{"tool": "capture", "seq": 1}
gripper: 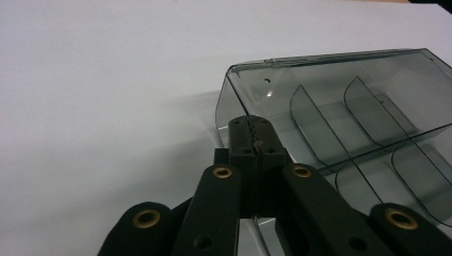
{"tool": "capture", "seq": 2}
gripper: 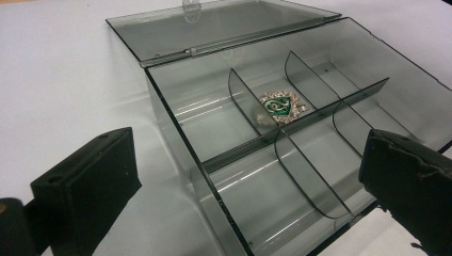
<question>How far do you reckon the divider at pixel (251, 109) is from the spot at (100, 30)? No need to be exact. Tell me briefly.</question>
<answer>0.16 meters or so.</answer>
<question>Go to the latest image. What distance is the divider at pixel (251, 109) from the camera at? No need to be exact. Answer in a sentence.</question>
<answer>It's about 0.17 meters away.</answer>
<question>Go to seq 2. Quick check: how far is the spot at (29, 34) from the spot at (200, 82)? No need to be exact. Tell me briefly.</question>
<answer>Around 0.16 meters, point to point.</answer>
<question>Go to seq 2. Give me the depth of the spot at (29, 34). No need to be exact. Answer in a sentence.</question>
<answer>The spot at (29, 34) sits about 0.20 meters away.</answer>
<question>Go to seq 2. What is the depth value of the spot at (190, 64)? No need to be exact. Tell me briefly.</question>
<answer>Maybe 0.15 meters.</answer>
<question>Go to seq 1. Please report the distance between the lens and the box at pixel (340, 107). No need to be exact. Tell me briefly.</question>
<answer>Approximately 0.20 meters.</answer>
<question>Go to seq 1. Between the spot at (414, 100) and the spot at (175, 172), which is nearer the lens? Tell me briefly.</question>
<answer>The spot at (175, 172), by the look of it.</answer>
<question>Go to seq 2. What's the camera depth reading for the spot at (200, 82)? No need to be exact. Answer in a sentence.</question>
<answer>The depth is 0.17 meters.</answer>
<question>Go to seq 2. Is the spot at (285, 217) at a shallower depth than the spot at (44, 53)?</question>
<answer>yes</answer>
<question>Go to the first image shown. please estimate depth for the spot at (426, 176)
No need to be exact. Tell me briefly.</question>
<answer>Roughly 0.17 meters from the viewpoint.</answer>
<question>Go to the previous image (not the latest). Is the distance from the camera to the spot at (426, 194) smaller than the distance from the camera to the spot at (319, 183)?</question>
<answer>no</answer>
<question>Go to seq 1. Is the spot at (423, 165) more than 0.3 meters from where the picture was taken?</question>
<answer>no</answer>
